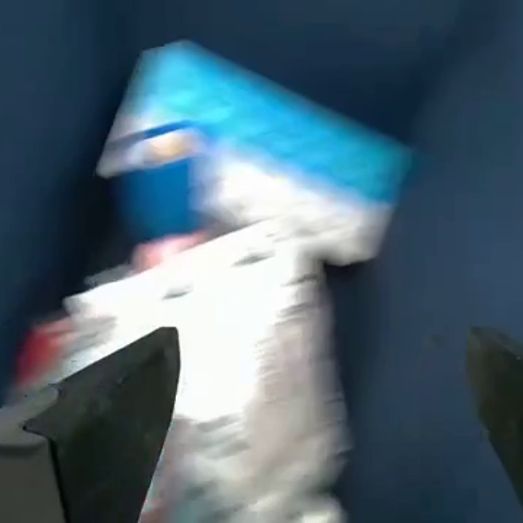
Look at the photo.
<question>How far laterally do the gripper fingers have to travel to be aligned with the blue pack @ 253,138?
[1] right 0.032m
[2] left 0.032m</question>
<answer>2</answer>
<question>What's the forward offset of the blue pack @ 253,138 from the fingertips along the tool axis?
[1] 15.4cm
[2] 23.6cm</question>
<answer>2</answer>
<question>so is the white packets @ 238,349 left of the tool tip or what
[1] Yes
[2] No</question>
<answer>1</answer>
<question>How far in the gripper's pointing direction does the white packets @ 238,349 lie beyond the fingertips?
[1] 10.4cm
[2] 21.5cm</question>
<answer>1</answer>
